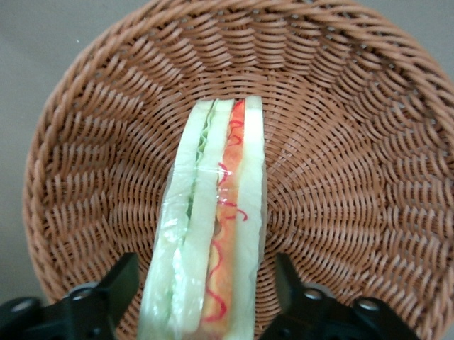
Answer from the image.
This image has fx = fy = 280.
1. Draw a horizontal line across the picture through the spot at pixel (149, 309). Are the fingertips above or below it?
above
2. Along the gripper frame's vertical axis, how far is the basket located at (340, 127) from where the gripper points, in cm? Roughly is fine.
up by 8 cm
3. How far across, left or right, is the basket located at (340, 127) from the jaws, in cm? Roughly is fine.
right by 10 cm
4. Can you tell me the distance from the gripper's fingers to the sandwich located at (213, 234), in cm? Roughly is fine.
around 4 cm
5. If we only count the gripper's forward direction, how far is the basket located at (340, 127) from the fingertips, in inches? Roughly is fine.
around 2 in
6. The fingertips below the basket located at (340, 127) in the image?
yes
